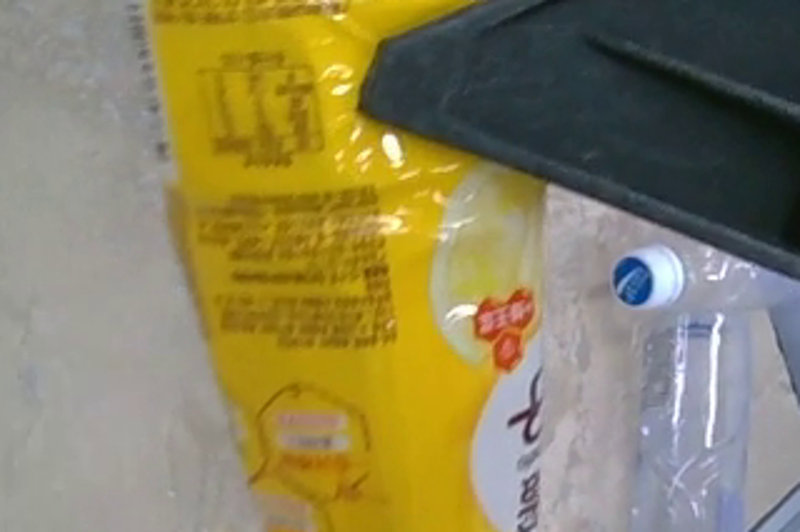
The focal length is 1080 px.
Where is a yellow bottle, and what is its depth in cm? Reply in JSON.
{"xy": [358, 236], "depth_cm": 17.8}
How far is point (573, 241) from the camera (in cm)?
55.5
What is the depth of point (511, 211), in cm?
19.0
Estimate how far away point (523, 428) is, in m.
0.21
